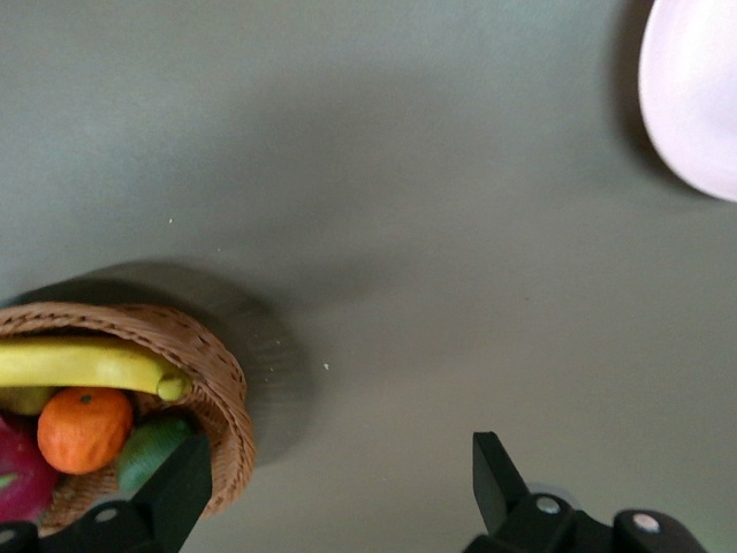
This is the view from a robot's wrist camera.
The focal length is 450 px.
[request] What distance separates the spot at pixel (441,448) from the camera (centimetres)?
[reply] Roughly 42.9 centimetres.
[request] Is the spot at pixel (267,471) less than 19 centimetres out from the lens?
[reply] No.
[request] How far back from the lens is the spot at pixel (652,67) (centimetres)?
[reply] Roughly 25.5 centimetres.
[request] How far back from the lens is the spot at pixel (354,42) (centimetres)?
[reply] Roughly 27.7 centimetres.
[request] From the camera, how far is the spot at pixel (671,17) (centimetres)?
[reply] Roughly 24.5 centimetres.
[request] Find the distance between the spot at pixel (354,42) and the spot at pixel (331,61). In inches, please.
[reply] Roughly 0.7 inches.
